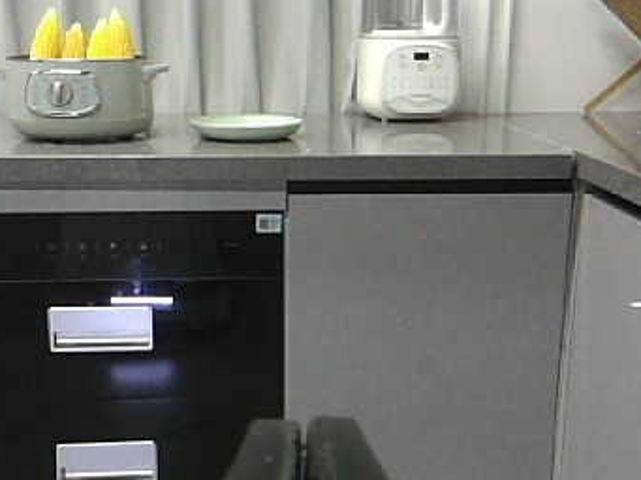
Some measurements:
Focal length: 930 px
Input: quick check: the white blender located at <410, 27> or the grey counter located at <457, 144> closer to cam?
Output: grey counter
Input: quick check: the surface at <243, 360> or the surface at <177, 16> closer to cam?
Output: surface at <243, 360>
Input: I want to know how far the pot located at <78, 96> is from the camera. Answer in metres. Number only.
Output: 1.48
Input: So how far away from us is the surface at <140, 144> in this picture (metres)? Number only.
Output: 1.55
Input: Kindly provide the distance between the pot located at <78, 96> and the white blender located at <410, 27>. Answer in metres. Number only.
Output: 0.73
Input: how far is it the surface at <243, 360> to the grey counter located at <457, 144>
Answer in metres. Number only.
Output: 0.51
